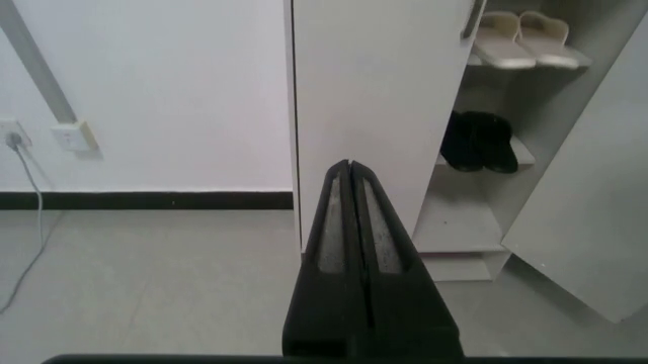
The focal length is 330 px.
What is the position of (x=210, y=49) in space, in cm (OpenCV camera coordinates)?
(-23.7, -28.5, 69.6)

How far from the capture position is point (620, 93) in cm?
48.9

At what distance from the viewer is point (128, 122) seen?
80.3cm

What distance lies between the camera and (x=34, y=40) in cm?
68.1

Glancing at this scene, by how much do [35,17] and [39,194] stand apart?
496mm

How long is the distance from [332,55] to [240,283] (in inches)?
24.28

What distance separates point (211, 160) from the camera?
0.88m

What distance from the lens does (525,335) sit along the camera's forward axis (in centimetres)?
76.6

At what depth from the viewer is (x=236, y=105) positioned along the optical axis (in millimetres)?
780

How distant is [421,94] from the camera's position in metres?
0.49

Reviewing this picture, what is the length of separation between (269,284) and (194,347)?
21.2 centimetres

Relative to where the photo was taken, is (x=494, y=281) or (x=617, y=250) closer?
(x=617, y=250)

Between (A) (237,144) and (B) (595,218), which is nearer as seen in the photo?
(B) (595,218)

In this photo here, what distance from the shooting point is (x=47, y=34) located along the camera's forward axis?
2.207 feet

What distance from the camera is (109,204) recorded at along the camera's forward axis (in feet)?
3.15

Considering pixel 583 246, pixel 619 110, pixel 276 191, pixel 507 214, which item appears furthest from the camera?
pixel 276 191

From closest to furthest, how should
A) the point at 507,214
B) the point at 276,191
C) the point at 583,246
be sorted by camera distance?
the point at 583,246, the point at 507,214, the point at 276,191

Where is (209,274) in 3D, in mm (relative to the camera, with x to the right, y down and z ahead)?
(-291, 232, 847)

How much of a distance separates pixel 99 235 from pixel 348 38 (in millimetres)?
890

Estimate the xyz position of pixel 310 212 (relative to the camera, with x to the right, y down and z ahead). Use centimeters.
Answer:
(-2.3, 5.4, 63.0)

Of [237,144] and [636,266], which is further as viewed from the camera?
[237,144]

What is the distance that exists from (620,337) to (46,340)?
1320mm

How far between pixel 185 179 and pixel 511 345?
914mm
